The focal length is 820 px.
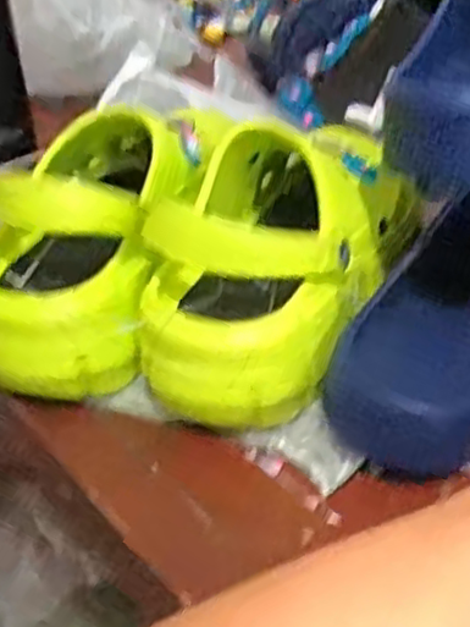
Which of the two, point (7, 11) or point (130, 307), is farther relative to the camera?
point (7, 11)

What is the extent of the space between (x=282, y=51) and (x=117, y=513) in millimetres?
539

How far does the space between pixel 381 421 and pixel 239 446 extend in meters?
0.076

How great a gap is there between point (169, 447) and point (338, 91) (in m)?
0.327

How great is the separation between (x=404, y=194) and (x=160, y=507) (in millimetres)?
245

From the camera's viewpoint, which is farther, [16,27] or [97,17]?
[97,17]

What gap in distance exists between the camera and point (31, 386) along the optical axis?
17.35 inches

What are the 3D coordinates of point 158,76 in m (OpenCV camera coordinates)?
(-0.056, -0.175, 0.638)

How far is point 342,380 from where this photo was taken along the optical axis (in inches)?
16.33

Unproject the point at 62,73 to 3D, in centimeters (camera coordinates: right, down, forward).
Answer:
(-15.8, -21.9, 79.9)

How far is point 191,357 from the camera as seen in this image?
1.331ft

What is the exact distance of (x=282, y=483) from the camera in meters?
0.404

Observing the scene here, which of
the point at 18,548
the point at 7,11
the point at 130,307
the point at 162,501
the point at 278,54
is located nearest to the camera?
the point at 162,501

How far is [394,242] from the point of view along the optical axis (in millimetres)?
493

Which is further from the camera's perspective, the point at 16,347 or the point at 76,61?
the point at 76,61

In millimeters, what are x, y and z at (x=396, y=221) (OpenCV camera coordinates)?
(98, -55, 499)

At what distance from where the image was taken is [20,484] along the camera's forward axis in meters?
1.393

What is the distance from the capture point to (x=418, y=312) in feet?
1.423

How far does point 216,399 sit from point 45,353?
0.094m

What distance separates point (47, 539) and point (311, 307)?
117.7 centimetres

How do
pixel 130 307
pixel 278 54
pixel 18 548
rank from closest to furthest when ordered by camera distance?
1. pixel 130 307
2. pixel 278 54
3. pixel 18 548

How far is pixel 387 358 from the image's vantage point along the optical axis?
0.422m

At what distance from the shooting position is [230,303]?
438 millimetres
